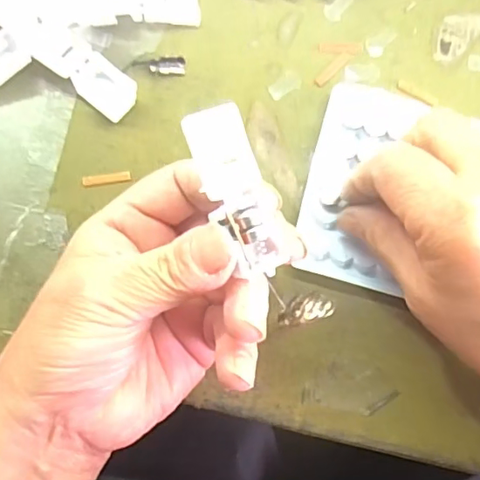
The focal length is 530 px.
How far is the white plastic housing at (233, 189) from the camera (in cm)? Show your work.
Edges: (212, 107), (268, 276)
Real span ≈ 6.0 cm
Span in pixels = √((268 − 212)² + (276 − 107)²) = 178 px
Depth = focal length × real span ÷ span in pixels = 530 × 6.0 ÷ 178 = 17.9 cm
